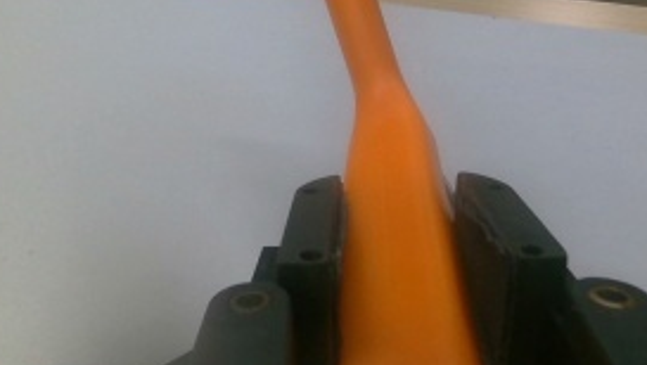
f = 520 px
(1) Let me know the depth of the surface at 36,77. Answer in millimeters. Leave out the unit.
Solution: 292
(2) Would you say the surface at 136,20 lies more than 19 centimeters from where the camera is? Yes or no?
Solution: Yes
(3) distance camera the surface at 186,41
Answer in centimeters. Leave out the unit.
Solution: 31.8
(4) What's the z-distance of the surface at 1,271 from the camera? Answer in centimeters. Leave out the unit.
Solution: 18.6
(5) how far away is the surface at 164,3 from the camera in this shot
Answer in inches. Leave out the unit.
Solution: 14.3
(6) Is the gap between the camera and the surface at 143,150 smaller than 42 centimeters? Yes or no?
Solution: Yes
